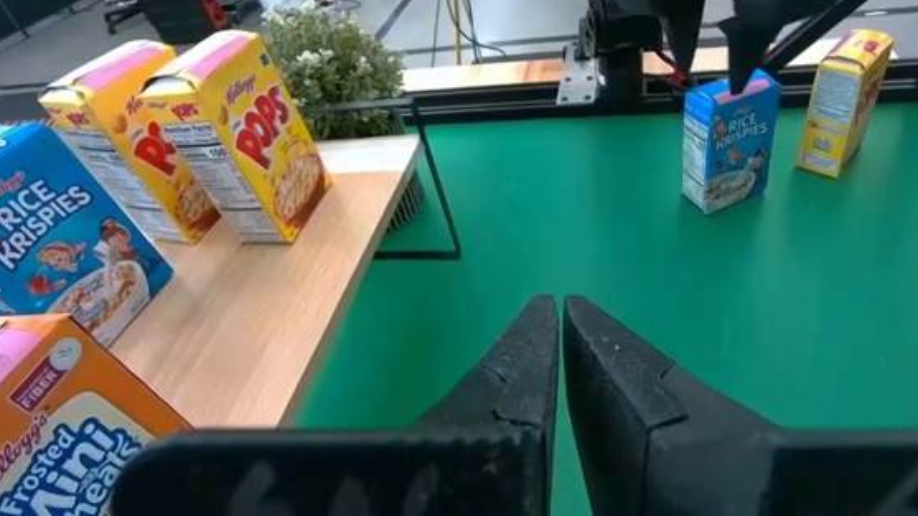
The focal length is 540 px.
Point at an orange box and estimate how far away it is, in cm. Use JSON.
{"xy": [71, 414], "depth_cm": 16.9}
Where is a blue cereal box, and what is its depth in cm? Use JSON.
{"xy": [730, 121], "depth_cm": 47.1}
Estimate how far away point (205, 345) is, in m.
0.311
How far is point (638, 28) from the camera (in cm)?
61.2
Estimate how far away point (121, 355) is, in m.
0.315
